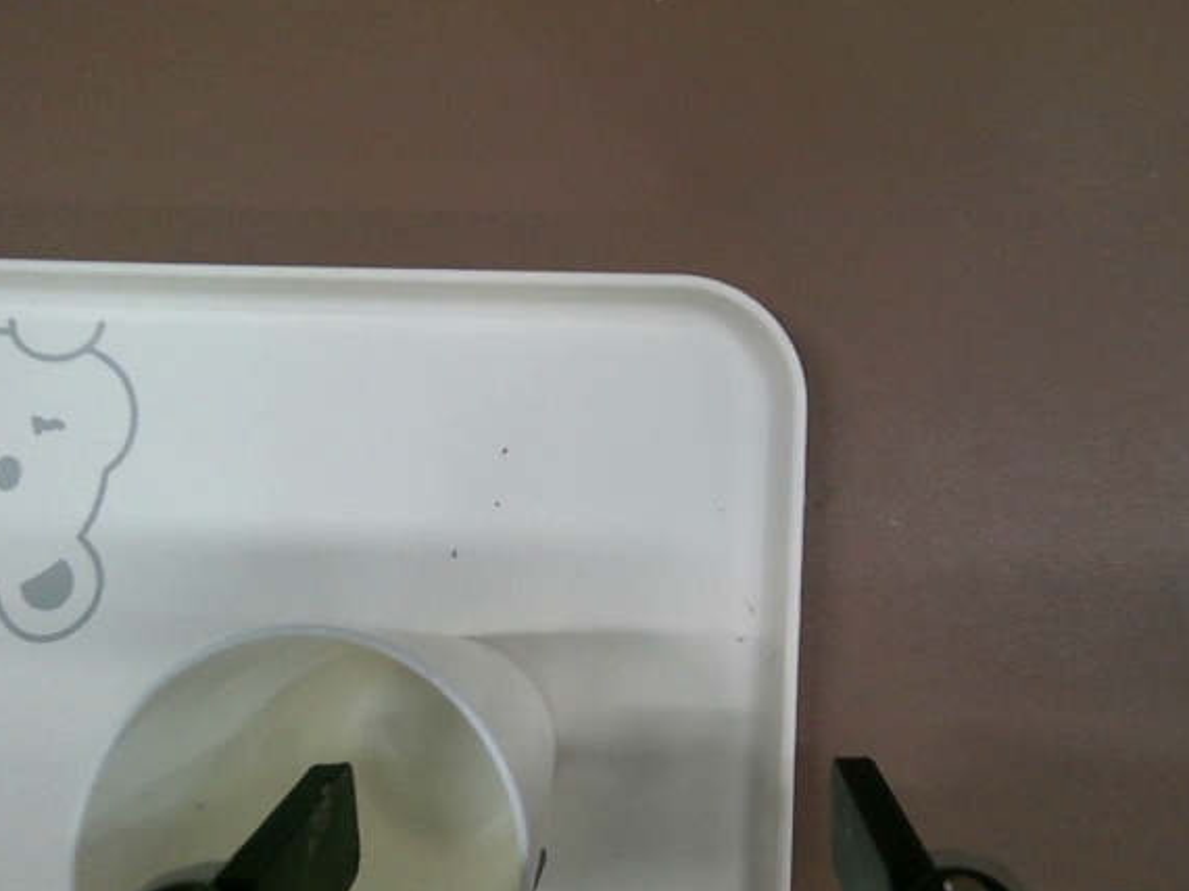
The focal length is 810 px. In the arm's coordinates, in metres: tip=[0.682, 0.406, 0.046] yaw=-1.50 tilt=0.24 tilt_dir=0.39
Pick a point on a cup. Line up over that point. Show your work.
Cup: at (441, 727)
Spot straight below the gripper: (618, 731)
Error right in the image ~ -0.047 m
Error up in the image ~ 0.001 m
Image right, in the arm's axes = (cos(yaw), sin(yaw)) = (cos(-1.50), sin(-1.50)) = (0.071, -0.997)
Image up, in the arm's axes = (-sin(yaw), cos(yaw)) = (0.997, 0.071)
Move = error right * image right + error up * image up = -0.047 * (0.071, -0.997) + 0.001 * (0.997, 0.071) = (-0.002, 0.047) m
New position = tip + move = (0.682, 0.406) + (-0.002, 0.047) = (0.680, 0.453) m
Distance to move = sqrt((-0.002)**2 + 0.047**2) = 0.047 m
Lined up already (within 0.02 m)? 0.047 >= 0.02, so no
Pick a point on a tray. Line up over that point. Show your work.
Tray: at (547, 468)
Spot straight below the gripper: (618, 731)
Error right in the image ~ -0.018 m
Error up in the image ~ 0.068 m
Image right, in the arm's axes = (cos(yaw), sin(yaw)) = (cos(-1.50), sin(-1.50)) = (0.071, -0.997)
Image up, in the arm's axes = (-sin(yaw), cos(yaw)) = (0.997, 0.071)
Move = error right * image right + error up * image up = -0.018 * (0.071, -0.997) + 0.068 * (0.997, 0.071) = (0.067, 0.023) m
New position = tip + move = (0.682, 0.406) + (0.067, 0.023) = (0.749, 0.429) m
Distance to move = sqrt(0.067**2 + 0.023**2) = 0.071 m
Lined up already (within 0.02 m)? 0.071 >= 0.02, so no
